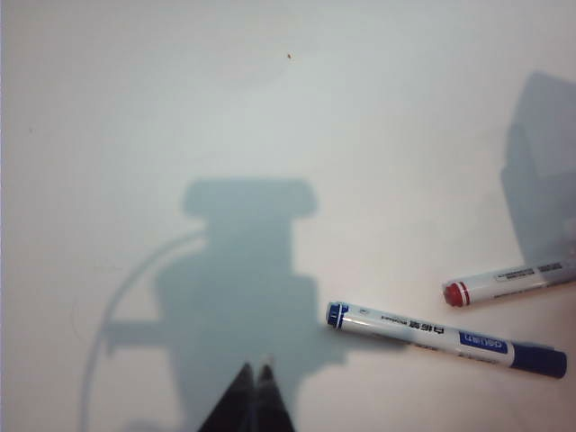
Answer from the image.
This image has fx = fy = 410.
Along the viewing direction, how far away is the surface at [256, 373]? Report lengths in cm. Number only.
26.8
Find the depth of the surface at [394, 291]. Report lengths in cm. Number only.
26.8
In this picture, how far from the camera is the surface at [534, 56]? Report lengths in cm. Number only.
28.2
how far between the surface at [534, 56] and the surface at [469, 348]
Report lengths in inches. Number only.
7.9
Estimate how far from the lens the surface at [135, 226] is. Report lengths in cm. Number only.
28.5
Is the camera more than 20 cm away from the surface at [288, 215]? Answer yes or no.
Yes
